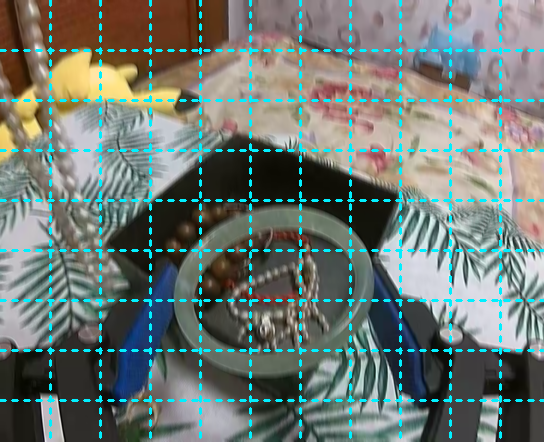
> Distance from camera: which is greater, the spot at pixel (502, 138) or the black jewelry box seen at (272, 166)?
the spot at pixel (502, 138)
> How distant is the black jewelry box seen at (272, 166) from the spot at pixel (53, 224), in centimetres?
around 20.0 cm
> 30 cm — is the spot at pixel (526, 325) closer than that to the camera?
yes
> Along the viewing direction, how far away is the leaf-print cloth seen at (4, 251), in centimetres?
around 22.2 cm
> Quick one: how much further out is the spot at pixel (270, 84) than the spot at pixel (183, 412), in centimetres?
around 90.0 cm
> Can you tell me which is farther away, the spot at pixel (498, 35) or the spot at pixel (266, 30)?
the spot at pixel (266, 30)
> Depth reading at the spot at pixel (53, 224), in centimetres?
around 24.7 cm
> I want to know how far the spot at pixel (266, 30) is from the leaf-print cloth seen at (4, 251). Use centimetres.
around 224.6 cm
